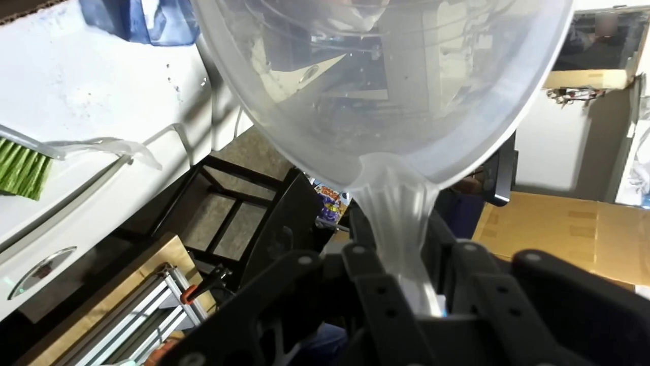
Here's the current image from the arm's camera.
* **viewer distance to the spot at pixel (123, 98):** 50.4 cm.
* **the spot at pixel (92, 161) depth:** 48.7 cm.
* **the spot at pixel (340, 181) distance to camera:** 16.4 cm.
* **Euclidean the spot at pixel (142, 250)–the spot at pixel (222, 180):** 92.0 cm.
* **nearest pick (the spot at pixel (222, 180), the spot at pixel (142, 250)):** The spot at pixel (142, 250).
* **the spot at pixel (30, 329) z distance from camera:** 63.8 cm.
